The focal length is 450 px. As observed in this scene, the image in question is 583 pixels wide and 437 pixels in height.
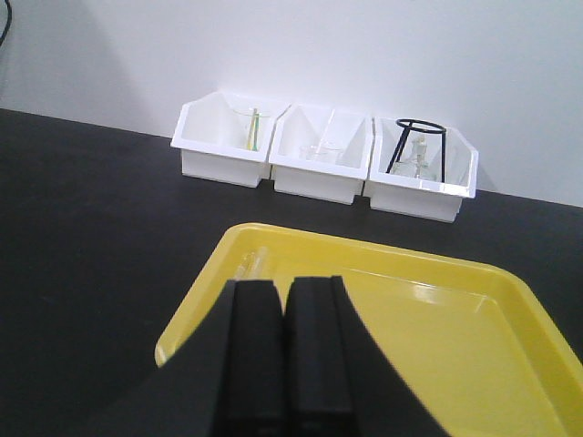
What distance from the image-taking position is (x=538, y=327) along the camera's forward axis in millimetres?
416

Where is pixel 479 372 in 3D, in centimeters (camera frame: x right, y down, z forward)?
(16.7, 14.8, 38.7)

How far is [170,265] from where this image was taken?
18.83 inches

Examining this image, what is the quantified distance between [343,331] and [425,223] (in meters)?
0.633

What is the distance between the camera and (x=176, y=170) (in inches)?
29.73

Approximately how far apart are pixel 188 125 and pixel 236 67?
212mm

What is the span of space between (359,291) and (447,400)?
14.9 centimetres

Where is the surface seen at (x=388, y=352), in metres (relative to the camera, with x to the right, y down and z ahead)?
(0.091, 0.134, 0.394)

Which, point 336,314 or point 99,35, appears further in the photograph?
point 99,35

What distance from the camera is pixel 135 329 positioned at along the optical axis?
37.9 cm

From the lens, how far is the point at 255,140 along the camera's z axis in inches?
31.02

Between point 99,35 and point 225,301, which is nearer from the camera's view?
point 225,301

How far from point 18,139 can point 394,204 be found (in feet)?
2.166

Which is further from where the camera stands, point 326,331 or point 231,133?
point 231,133

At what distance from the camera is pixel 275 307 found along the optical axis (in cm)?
10.3

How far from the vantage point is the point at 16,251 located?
0.463 m

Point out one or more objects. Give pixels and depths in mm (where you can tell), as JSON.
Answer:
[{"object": "clear test tube", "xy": [256, 264]}, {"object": "yellow tray", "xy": [437, 346], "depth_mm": 412}]

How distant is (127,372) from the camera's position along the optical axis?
13.15 inches
